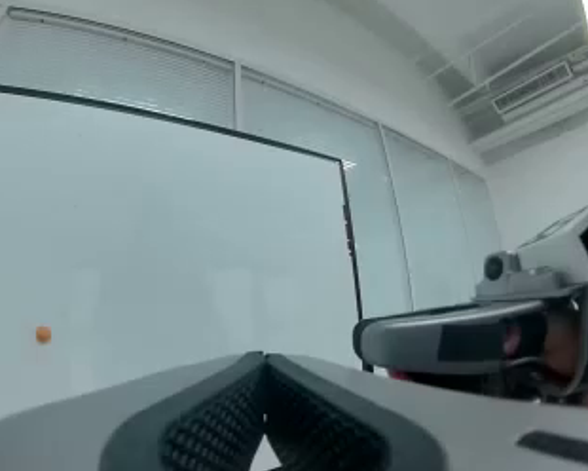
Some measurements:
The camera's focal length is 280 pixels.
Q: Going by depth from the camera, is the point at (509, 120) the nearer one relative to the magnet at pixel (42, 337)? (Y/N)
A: N.
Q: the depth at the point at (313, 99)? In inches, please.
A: 62 in.
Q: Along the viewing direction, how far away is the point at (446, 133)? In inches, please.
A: 109 in.
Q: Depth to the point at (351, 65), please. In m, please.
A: 1.96 m.
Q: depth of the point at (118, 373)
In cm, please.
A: 48 cm.
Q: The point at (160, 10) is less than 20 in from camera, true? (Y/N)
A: N.
